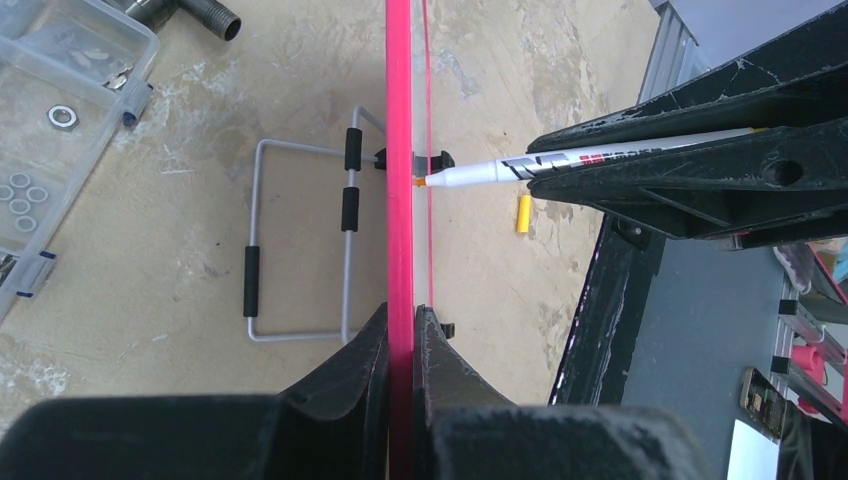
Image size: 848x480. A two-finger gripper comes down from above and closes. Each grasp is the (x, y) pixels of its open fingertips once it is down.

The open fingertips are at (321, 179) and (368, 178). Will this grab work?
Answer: Yes

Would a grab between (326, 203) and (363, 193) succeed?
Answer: Yes

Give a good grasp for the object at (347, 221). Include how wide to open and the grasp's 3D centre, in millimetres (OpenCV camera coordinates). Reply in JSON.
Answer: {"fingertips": [[322, 229], [362, 231]], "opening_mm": 35, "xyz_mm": [-72, -11, 352]}

